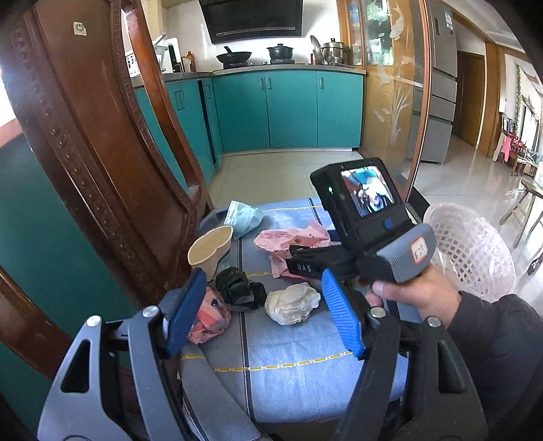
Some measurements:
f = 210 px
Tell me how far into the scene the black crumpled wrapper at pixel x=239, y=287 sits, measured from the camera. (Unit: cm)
25 cm

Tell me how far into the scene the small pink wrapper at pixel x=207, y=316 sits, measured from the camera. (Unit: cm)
23 cm

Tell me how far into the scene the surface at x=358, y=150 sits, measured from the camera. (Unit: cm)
176 cm

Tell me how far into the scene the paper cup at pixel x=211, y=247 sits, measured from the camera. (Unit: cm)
28 cm

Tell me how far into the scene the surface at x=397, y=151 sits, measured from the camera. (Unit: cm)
114 cm

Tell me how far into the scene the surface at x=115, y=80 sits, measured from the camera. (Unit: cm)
16 cm

